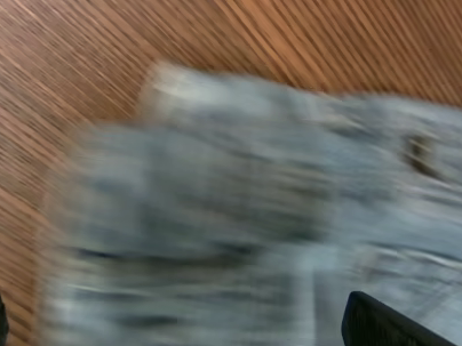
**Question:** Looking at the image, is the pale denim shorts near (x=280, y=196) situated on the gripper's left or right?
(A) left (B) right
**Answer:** (B)

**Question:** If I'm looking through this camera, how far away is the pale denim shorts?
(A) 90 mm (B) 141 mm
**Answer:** (B)

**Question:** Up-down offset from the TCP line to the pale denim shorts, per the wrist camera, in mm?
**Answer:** 4 mm up

